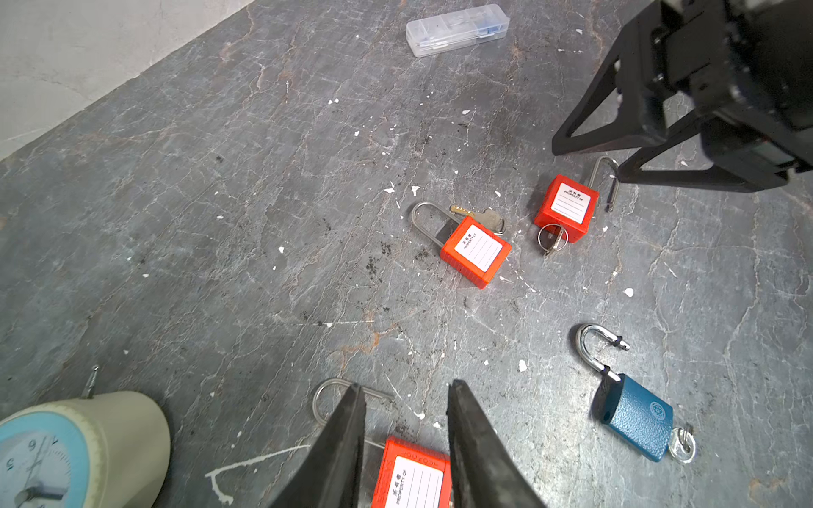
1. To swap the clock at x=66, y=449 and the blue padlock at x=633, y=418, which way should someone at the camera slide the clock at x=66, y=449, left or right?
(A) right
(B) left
(A)
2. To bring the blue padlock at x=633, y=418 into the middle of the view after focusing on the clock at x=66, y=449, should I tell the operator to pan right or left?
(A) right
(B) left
(A)
